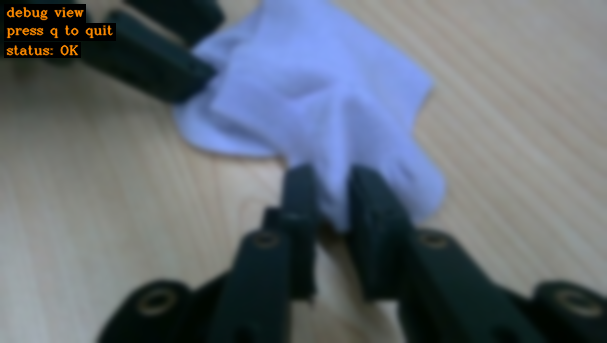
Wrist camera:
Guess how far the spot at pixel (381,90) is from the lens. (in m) 0.100 m
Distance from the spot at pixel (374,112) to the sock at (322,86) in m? 0.016 m
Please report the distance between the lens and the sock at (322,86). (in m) 0.089 m
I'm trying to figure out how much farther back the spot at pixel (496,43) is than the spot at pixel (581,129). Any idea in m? 0.021 m
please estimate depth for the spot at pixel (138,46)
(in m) 0.103 m
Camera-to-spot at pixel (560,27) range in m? 0.155 m
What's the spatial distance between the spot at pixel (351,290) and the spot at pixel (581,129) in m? 0.119 m
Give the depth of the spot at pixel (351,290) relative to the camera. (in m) 0.102 m
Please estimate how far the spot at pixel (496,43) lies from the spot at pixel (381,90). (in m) 0.093 m
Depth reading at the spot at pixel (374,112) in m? 0.086 m
